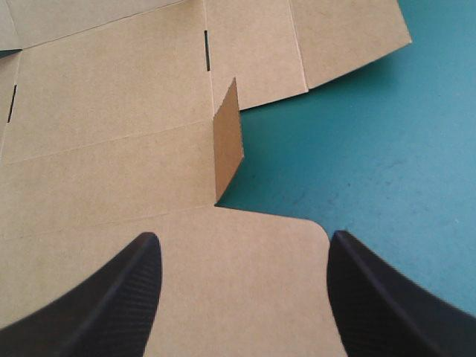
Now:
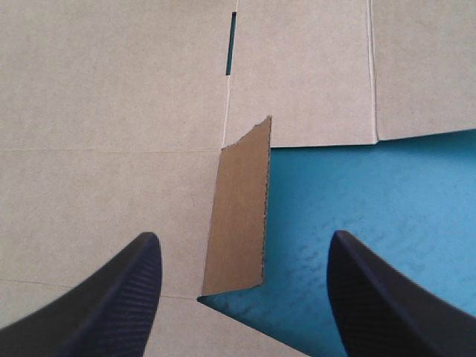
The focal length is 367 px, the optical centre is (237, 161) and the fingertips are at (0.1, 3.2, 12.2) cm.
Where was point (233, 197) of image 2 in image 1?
[224, 135]
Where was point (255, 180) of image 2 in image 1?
[234, 122]
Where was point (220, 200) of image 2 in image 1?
[217, 144]
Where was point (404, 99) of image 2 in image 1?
[319, 61]
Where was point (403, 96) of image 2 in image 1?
[318, 59]
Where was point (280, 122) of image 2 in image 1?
[248, 91]
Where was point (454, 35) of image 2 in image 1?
[340, 16]
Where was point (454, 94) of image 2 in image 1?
[345, 50]
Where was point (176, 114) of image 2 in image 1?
[179, 103]
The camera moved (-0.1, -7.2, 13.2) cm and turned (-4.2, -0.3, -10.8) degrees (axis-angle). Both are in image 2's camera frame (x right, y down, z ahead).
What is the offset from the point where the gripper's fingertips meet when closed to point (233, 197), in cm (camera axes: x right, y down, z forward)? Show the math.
In image 1: (224, 135)
Lens distortion: small
Without the rotation = (224, 135) rotated by (4.2, 0.3, 10.8) degrees = (234, 106)
Shift in y = 106 − 197 = -91 px
Pixels from centre = 106 − 161 = -55 px
Depth = (focal length × move down − pixels from centre × move ahead) / shift = (367 × (-7.2) − (-55) × 13.2) / (-91) = (-2642.4 − (-726)) / (-91) = -1916.4 / (-91) = 21.1 cm
Right of the camera = (x − centre x) × depth / focal length = (233 − 237) × 21.1 / 367 = -0.2 cm
Down from the camera = (y − centre y) × depth / focal length = (197 − 161) × 21.1 / 367 = 2.1 cm
Offset = (right, down, depth) − fingertips = (-0.2, 2.1, 21.1) − (0.1, 3.2, 12.2) = (-0.3, -1.1, 8.9) cm
Would the fingertips close on that exact spot? no
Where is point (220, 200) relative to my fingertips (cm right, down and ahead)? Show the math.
In image 1: (217, 144)
Lens distortion: small
Without the rotation = (217, 144) rotated by (4.2, 0.3, 10.8) degrees = (225, 114)
Shift in y = 114 − 200 = -86 px
Pixels from centre = 114 − 161 = -47 px
Depth = (focal length × move down − pixels from centre × move ahead) / shift = (367 × (-7.2) − (-47) × 13.2) / (-86) = (-2642.4 − (-620.4)) / (-86) = -2022 / (-86) = 23.5 cm
Right of the camera = (x − centre x) × depth / focal length = (220 − 237) × 23.5 / 367 = -1.1 cm
Down from the camera = (y − centre y) × depth / focal length = (200 − 161) × 23.5 / 367 = 2.5 cm
Offset = (right, down, depth) − fingertips = (-1.1, 2.5, 23.5) − (0.1, 3.2, 12.2) = (-1.2, -0.7, 11.3) cm
Would the fingertips close on that exact spot? no
